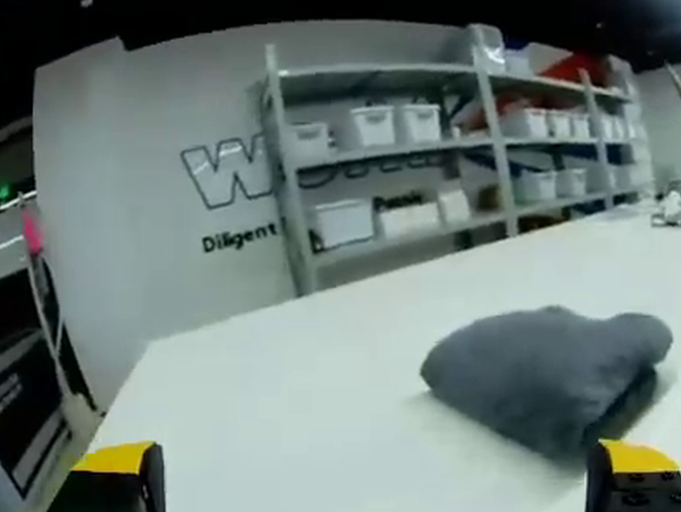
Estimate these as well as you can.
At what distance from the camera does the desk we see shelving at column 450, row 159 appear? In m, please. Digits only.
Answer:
3.02
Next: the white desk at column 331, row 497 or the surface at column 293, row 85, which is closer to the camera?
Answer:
white desk at column 331, row 497
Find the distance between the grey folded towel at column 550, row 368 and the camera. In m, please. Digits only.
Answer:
0.22
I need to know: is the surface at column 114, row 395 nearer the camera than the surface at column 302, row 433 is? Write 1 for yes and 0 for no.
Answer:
0
